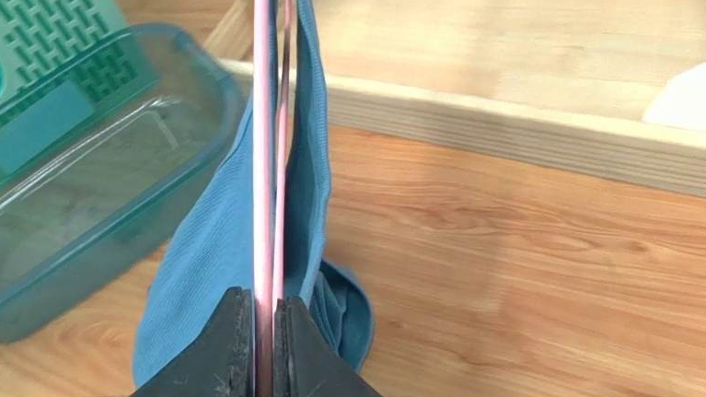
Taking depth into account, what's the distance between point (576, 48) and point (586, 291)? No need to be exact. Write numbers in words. twenty-five centimetres
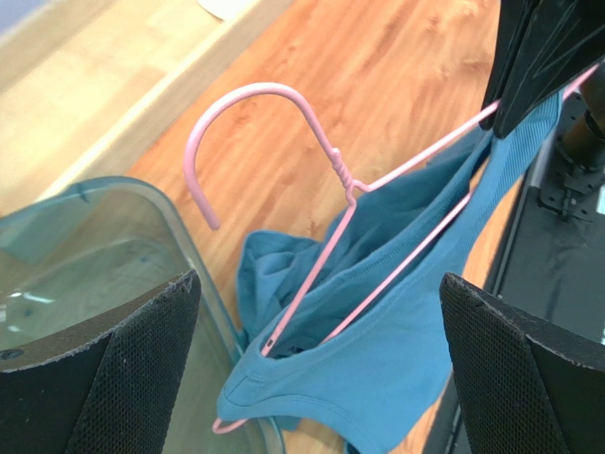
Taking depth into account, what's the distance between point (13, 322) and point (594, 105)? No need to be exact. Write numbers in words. sixty-six centimetres
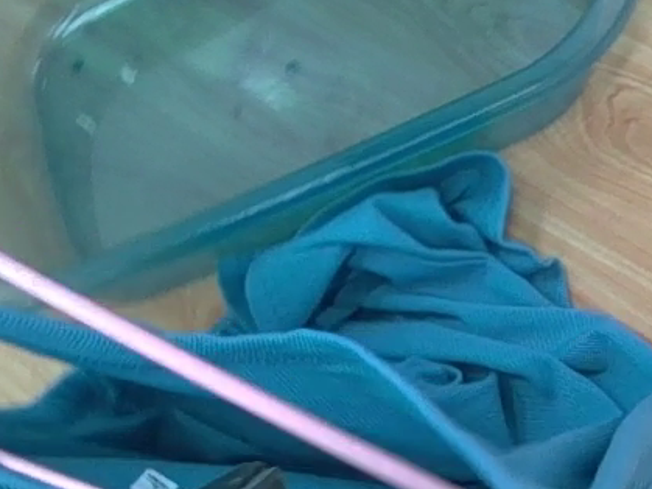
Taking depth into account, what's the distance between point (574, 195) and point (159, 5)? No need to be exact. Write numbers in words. twenty-eight centimetres
